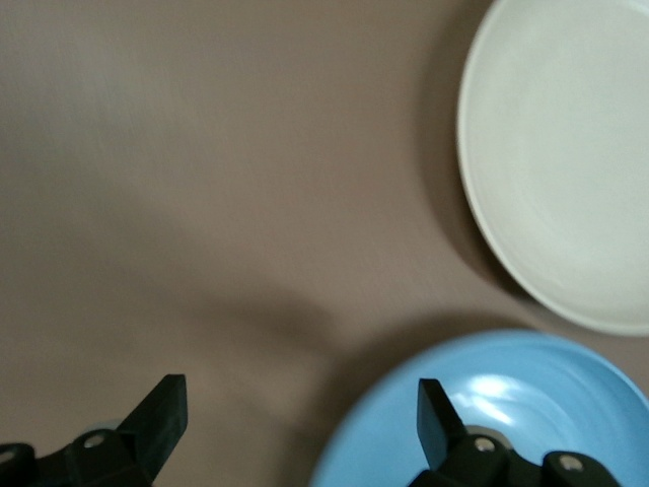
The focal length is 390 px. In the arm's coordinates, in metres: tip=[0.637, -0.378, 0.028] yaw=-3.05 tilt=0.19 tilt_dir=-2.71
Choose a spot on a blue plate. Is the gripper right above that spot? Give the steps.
Blue plate: at (537, 388)
Spot straight below the gripper: (295, 369)
Offset right in the picture: about 0.133 m
Offset up in the picture: about -0.018 m
Picture right, in the arm's axes = (cos(yaw), sin(yaw)) = (cos(-3.05), sin(-3.05)) = (-0.996, -0.091)
Picture up, in the arm's axes = (-sin(yaw), cos(yaw)) = (0.091, -0.996)
Move = offset right * picture right + offset up * picture up = 0.133 * (-0.996, -0.091) + (-0.018) * (0.091, -0.996) = (-0.134, 0.006) m
New position = tip + move = (0.637, -0.378) + (-0.134, 0.006) = (0.503, -0.372) m
Length of the move = sqrt((-0.134)^2 + 0.006^2) = 0.134 m
Lined up (within 0.02 m)? 0.134 >= 0.02, so no
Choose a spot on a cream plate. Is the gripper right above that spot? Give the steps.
Cream plate: at (553, 116)
Spot straight below the gripper: (295, 369)
Offset right in the picture: about 0.143 m
Offset up in the picture: about 0.131 m
Picture right, in the arm's axes = (cos(yaw), sin(yaw)) = (cos(-3.05), sin(-3.05)) = (-0.996, -0.091)
Picture up, in the arm's axes = (-sin(yaw), cos(yaw)) = (0.091, -0.996)
Move = offset right * picture right + offset up * picture up = 0.143 * (-0.996, -0.091) + 0.131 * (0.091, -0.996) = (-0.131, -0.143) m
New position = tip + move = (0.637, -0.378) + (-0.131, -0.143) = (0.506, -0.521) m
Length of the move = sqrt((-0.131)^2 + (-0.143)^2) = 0.194 m
Lined up (within 0.02 m)? 0.194 >= 0.02, so no
